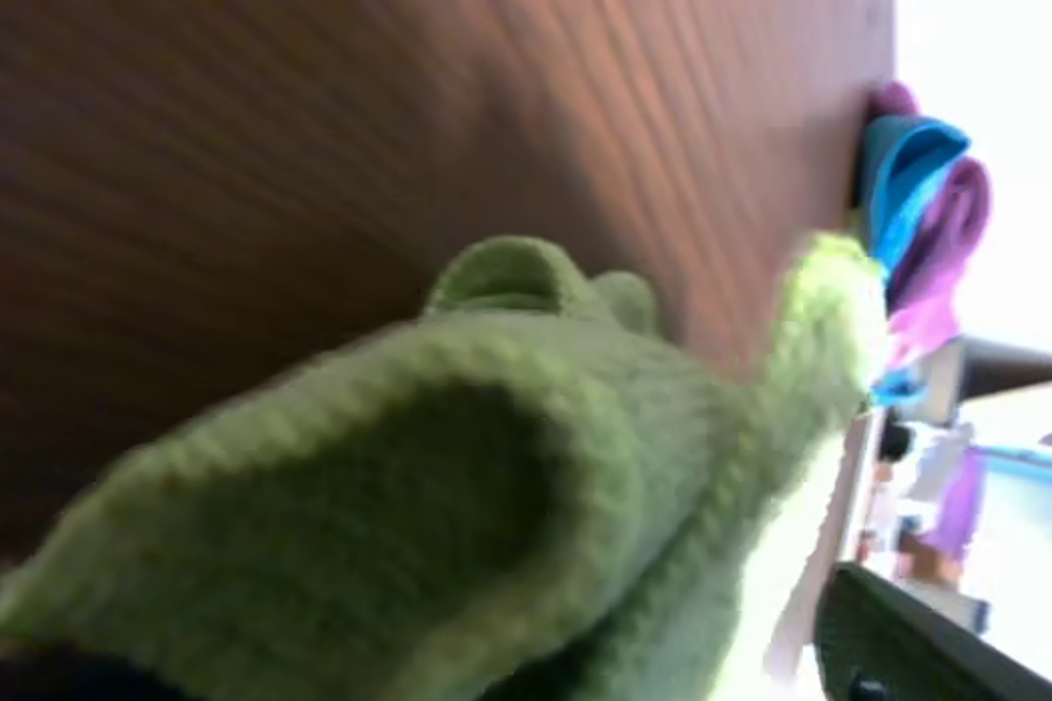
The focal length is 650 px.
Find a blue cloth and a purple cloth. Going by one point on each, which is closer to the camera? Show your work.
Blue cloth: pixel (914, 147), depth ≈ 44.9 cm
Purple cloth: pixel (950, 539), depth ≈ 160.4 cm
Comparison: 44.9 < 160.4
Closer: blue cloth
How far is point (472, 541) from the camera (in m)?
0.067
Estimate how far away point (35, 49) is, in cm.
6.1
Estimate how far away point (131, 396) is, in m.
0.075
